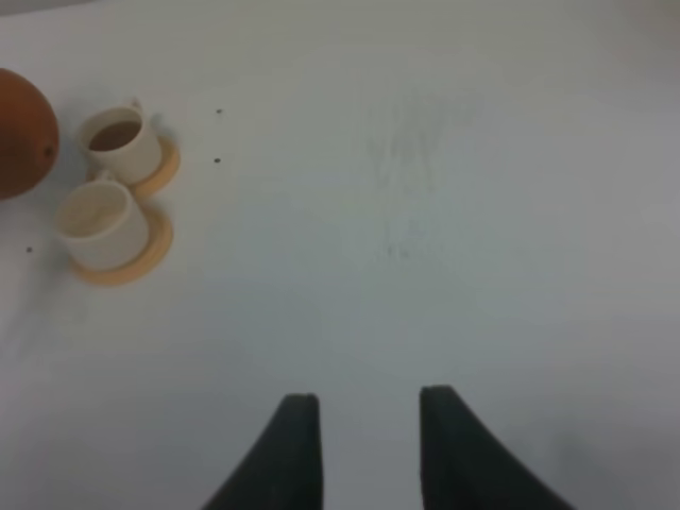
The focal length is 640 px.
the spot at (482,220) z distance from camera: 47.7 centimeters
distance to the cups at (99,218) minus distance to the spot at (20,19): -25.4 centimeters
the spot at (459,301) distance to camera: 43.6 centimeters
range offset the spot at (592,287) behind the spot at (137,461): 31.5 centimeters
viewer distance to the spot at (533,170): 50.2 centimeters
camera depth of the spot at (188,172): 54.9 centimeters
